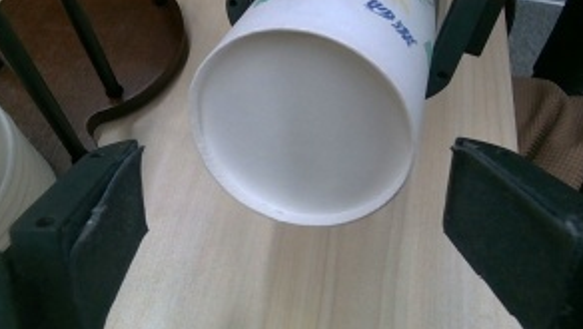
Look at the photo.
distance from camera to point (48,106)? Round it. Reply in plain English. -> The distance from the camera to point (48,106) is 15 cm.
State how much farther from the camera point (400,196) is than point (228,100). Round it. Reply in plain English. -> The additional distance from the camera to point (400,196), beyond point (228,100), is 10 cm.
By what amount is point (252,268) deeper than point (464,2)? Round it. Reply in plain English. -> Relative to the camera, point (252,268) is deeper than point (464,2) by 6 cm.
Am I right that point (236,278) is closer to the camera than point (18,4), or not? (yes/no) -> yes
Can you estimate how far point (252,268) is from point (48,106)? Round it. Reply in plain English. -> The direct distance between point (48,106) and point (252,268) works out to 10 cm.
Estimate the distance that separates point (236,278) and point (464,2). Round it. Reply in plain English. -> The segment joining point (236,278) and point (464,2) has a length of 13 cm.
